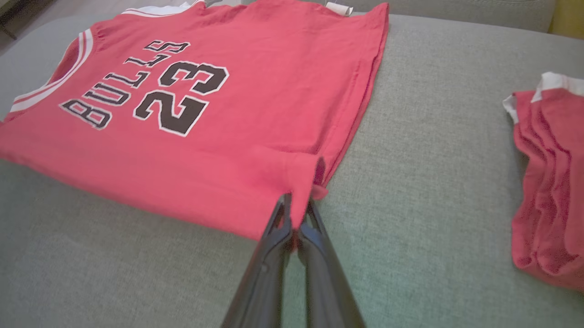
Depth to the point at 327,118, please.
7.5 in

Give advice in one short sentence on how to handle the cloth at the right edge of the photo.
Grasp it gently from the top and lift it slowly so its folds stay together.

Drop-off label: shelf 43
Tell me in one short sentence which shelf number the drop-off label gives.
The label gives shelf 43.

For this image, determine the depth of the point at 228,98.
8.4 in

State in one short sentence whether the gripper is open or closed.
The gripper is closed.

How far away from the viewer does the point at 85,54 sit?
11.2 in

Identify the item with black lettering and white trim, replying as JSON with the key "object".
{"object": "basketball jersey"}

